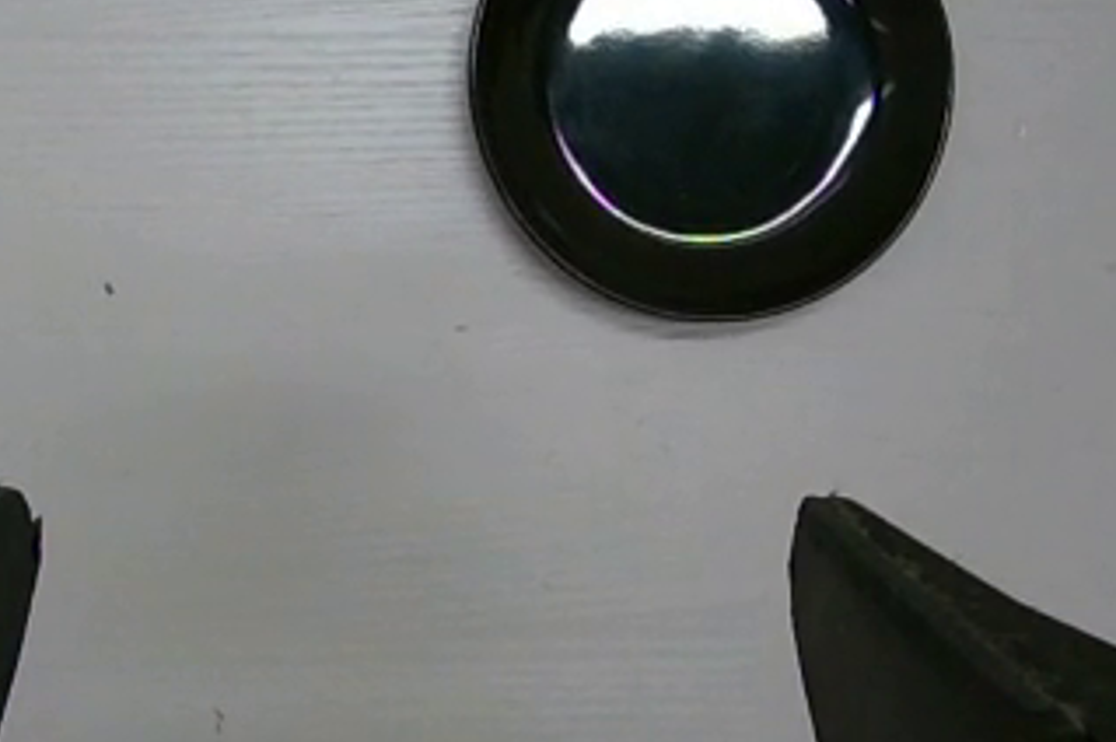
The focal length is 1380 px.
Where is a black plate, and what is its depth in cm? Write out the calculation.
Location: (708, 40)
Edges: (470, 75), (949, 75)
Apparent span = 949 - 470 = 479 px
Physical span ≈ 14.8 cm
Depth = focal length × physical span / apparent span = 1380 × 14.8 / 479 = 42.6 cm
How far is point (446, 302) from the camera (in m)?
0.431
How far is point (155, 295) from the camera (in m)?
0.425
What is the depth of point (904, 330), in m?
0.440
